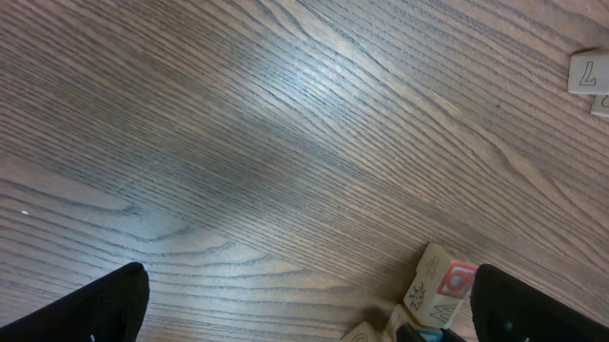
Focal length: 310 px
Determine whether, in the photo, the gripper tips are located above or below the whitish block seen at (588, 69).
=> Below.
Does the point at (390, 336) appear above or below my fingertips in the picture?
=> Below.
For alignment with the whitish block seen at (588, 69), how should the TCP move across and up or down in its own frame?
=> Right: 8.4 in, up: 1.6 in.
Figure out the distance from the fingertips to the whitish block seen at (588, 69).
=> Approximately 10.8 in.
